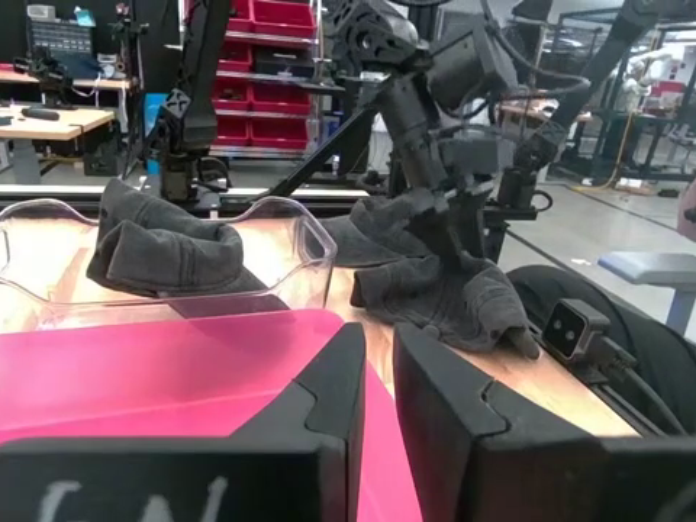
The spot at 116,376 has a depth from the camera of 299 mm.
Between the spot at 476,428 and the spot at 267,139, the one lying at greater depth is the spot at 267,139.
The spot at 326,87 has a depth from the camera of 3504 mm.
